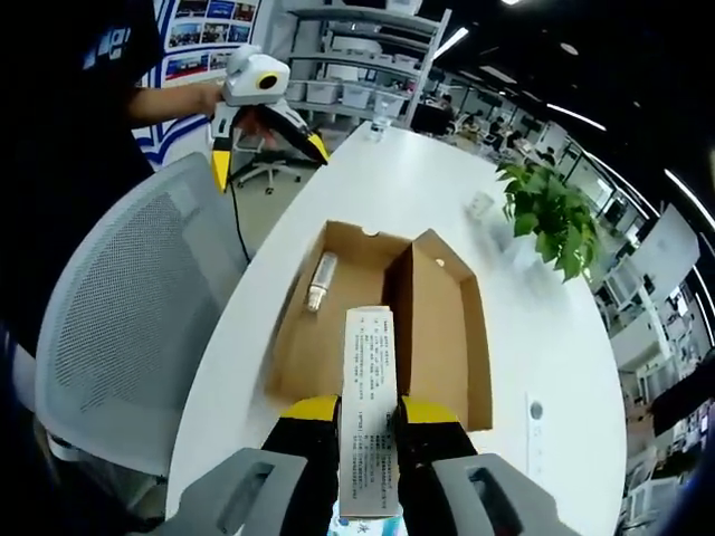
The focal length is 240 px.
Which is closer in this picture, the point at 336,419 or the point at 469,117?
the point at 336,419

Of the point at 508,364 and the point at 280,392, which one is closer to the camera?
the point at 280,392

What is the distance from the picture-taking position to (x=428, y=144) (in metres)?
1.224

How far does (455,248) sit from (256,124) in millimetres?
521

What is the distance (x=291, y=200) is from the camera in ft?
6.044

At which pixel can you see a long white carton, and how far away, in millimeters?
(369, 424), 96 millimeters

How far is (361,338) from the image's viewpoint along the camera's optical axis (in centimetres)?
12.6

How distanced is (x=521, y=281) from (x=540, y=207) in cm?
22.1

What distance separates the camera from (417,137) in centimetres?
127.6

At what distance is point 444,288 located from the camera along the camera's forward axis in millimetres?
402

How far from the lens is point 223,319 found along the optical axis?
0.326 m

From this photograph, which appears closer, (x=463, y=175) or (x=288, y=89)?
(x=463, y=175)

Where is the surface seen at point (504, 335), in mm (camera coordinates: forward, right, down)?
(435, 289, 104)

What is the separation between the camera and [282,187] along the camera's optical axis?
6.362 ft

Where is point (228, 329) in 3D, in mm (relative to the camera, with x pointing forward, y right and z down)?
(319, -217, 68)

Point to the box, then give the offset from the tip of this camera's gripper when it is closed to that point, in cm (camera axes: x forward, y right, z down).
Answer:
(335,346), offset (21.7, -5.9, 3.5)

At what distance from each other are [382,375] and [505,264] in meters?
0.631

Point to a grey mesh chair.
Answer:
(123, 302)

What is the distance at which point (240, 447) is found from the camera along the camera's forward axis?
0.222 m

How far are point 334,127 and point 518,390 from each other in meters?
2.803
